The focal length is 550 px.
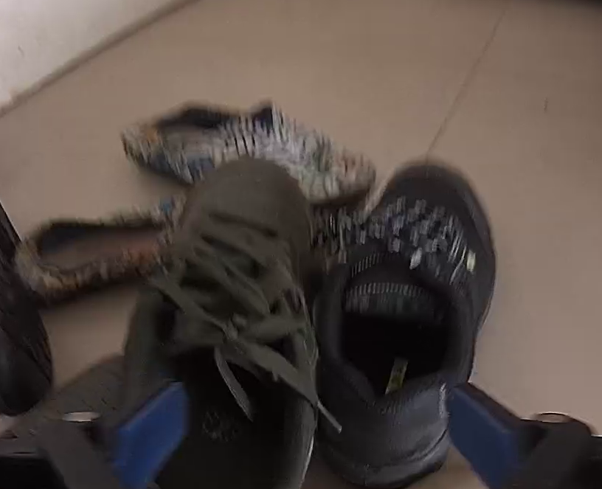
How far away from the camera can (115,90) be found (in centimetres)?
70.5

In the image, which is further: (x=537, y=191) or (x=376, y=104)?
(x=376, y=104)

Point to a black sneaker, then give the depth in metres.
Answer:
(407,315), 0.272 metres

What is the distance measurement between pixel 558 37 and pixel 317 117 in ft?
1.15

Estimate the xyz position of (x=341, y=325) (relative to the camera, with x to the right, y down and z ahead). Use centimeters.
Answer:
(2.0, 4.0, 26.8)

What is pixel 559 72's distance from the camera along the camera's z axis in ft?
1.85

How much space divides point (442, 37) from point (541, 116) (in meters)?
0.21

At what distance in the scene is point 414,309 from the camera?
0.894ft

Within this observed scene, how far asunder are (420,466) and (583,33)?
2.052 ft

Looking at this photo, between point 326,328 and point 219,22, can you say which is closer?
point 326,328

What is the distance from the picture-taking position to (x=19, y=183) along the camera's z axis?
1.904 feet

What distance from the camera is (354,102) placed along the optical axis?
0.57m

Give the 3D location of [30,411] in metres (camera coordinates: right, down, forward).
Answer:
(-0.187, 0.114, 0.337)

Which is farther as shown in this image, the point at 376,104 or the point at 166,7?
the point at 166,7

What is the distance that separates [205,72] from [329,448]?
0.55m

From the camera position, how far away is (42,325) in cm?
38.7

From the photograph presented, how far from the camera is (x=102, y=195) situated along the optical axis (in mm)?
526

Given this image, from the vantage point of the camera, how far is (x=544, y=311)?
351 millimetres

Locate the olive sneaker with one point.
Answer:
[232,329]
